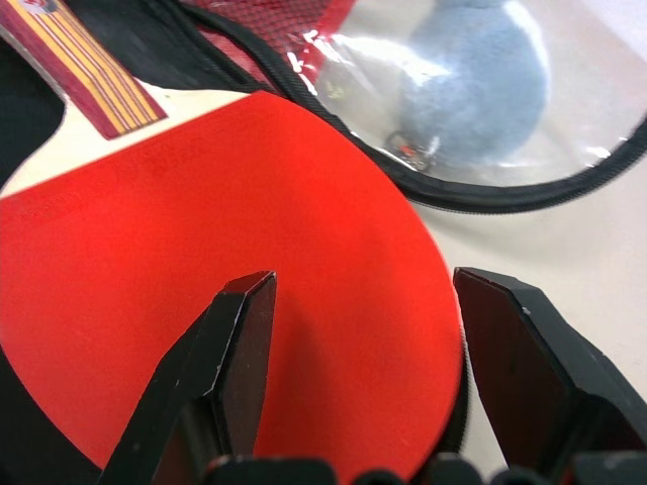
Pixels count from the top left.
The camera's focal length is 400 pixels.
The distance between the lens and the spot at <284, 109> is 7 inches.
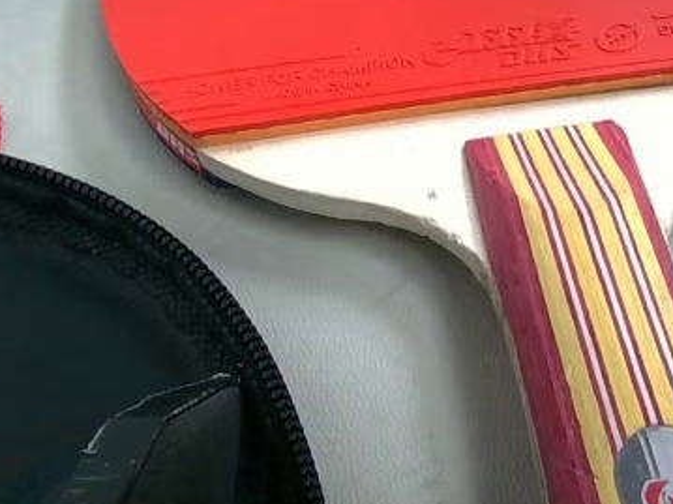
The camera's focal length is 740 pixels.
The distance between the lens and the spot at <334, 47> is 5 inches.
